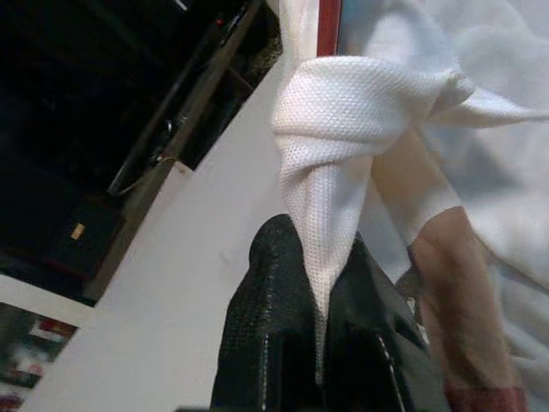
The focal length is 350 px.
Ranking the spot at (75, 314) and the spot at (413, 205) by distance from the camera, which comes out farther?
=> the spot at (75, 314)
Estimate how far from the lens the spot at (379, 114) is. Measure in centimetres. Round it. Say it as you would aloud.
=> seven centimetres
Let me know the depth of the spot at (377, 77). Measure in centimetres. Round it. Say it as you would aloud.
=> six centimetres
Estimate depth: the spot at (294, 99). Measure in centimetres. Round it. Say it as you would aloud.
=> seven centimetres
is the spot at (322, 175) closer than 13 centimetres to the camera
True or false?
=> true
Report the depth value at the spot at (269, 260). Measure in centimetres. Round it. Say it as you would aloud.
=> six centimetres
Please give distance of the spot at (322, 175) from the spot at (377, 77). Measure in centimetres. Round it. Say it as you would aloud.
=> two centimetres
